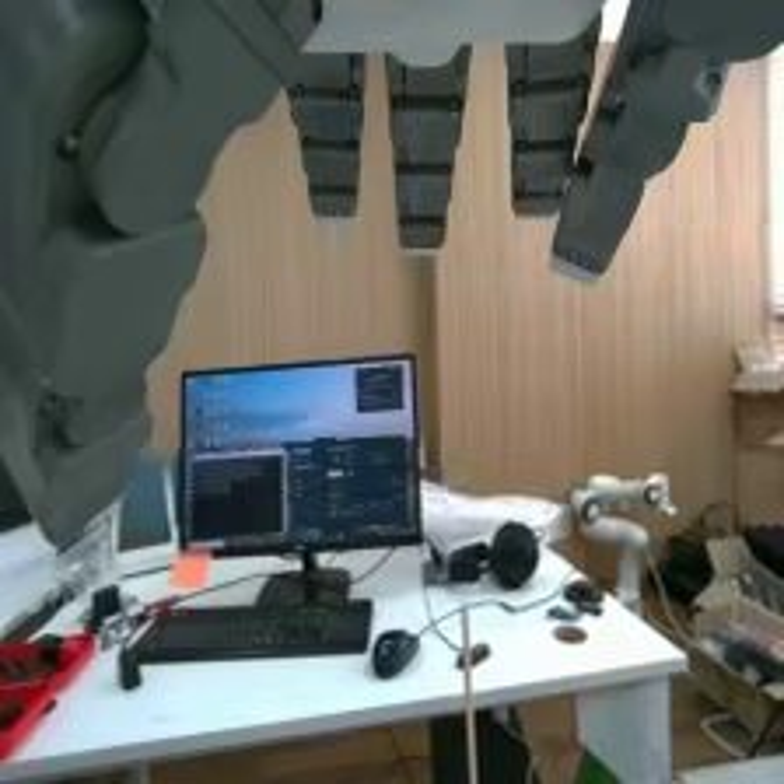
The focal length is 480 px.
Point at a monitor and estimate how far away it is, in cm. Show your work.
Pixel: (313, 456)
Edges: (183, 462), (417, 451)
Span in pixels = √((417 - 183)² + (462 - 451)²) = 234 px
True span ≈ 53.4 cm
Depth = focal length × true span / span in pixels = 480 × 53.4 / 234 = 109.5 cm
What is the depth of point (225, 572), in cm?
122.5
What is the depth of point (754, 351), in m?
2.933
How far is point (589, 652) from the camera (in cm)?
80.4
